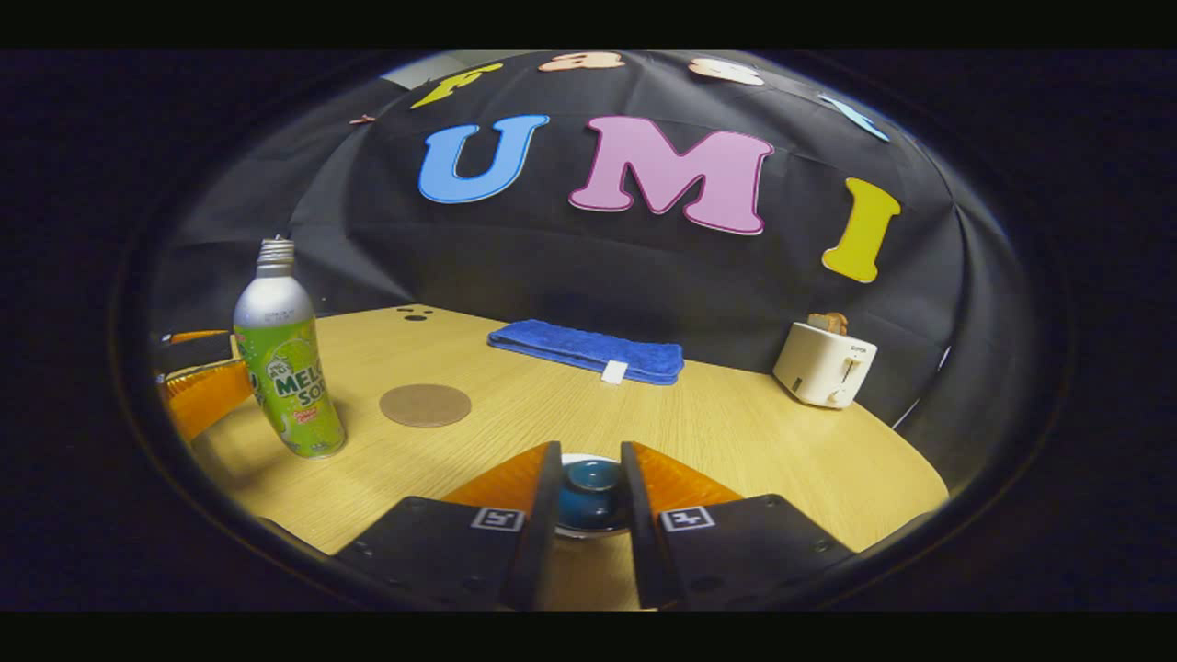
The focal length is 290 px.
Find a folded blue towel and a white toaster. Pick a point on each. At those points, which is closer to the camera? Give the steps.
Folded blue towel: pixel (589, 351), depth ≈ 51.8 cm
White toaster: pixel (825, 369), depth ≈ 39.1 cm
Depths: 39.1 < 51.8
Answer: white toaster
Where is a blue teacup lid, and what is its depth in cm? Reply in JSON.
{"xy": [591, 475], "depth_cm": 13.2}
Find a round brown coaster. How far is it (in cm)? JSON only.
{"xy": [425, 405], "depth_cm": 26.1}
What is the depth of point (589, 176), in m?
0.491
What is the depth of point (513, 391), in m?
0.350
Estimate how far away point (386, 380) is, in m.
0.291
